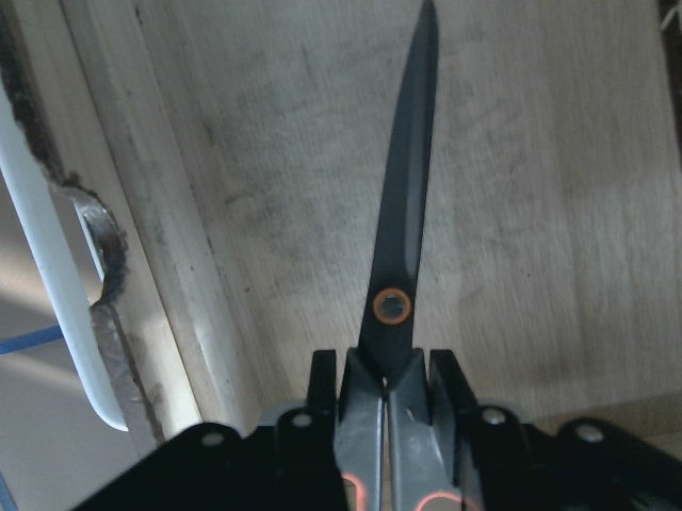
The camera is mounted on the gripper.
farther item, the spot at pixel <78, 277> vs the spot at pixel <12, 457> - the spot at pixel <12, 457>
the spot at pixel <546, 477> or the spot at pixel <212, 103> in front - the spot at pixel <546, 477>
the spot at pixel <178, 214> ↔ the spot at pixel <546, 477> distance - 17 cm
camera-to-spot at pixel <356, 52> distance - 20 cm
